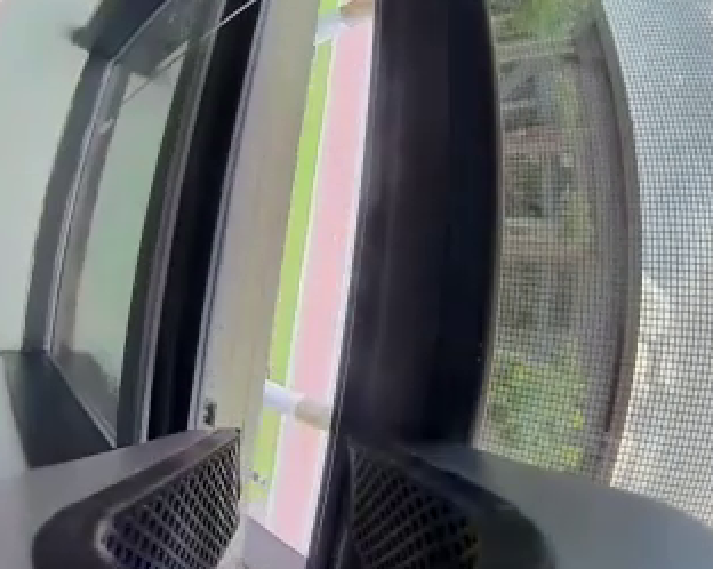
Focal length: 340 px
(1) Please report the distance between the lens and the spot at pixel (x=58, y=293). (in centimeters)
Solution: Around 69.4 centimeters
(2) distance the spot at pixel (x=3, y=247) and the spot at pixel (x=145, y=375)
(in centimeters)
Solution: Around 83.3 centimeters
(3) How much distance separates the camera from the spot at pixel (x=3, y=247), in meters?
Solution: Around 0.575 meters
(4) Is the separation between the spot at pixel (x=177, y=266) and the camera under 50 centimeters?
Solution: Yep
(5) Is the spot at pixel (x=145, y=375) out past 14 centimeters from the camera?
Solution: Yep
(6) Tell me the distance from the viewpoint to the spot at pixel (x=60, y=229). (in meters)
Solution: Around 0.692 meters
